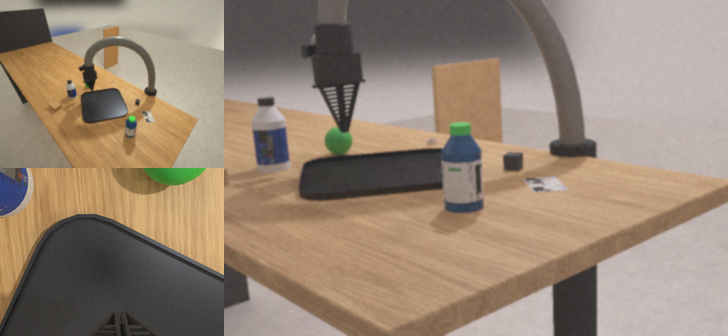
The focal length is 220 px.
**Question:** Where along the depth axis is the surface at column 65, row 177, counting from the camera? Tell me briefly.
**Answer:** That's 193 millimeters.

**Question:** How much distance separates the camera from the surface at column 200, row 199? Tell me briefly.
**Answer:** That's 201 millimeters.

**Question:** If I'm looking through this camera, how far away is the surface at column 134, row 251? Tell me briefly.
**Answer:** It's 200 millimeters away.

